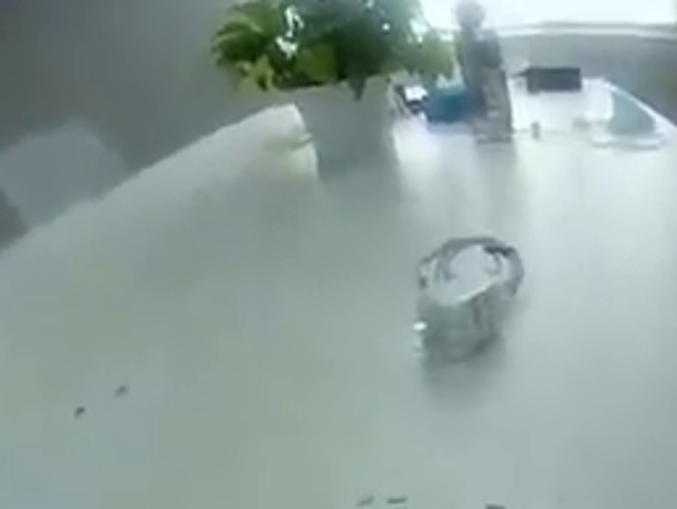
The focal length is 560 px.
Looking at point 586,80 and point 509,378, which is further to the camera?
point 586,80

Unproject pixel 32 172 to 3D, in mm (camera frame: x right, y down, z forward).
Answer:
(-703, -220, 1173)

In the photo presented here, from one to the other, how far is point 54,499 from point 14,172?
3.597 feet

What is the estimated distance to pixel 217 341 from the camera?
1.345 ft

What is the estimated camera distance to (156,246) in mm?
648

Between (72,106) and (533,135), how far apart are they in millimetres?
2215

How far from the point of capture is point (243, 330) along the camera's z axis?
41.7cm

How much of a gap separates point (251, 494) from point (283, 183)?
1.976ft

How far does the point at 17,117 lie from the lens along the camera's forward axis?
8.064 ft

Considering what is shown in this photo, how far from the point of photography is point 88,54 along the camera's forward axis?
7.375 ft

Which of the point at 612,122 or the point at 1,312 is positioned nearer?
the point at 1,312

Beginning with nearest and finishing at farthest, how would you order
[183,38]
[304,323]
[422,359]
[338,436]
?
1. [338,436]
2. [422,359]
3. [304,323]
4. [183,38]

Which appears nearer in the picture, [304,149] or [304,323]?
[304,323]

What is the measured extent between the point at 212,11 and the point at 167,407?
208.9cm

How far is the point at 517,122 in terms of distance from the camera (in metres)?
0.990

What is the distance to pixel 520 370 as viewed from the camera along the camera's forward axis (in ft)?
1.063

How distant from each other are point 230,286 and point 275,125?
3.077ft

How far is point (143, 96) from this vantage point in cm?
229.4

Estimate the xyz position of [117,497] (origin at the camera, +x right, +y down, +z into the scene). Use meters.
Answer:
(-0.117, 0.131, 0.264)

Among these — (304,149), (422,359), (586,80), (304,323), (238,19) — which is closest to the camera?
(422,359)

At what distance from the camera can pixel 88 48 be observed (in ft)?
7.339

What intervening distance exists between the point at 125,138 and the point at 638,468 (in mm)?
2518

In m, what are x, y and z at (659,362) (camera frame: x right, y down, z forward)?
(0.208, 0.054, 0.309)
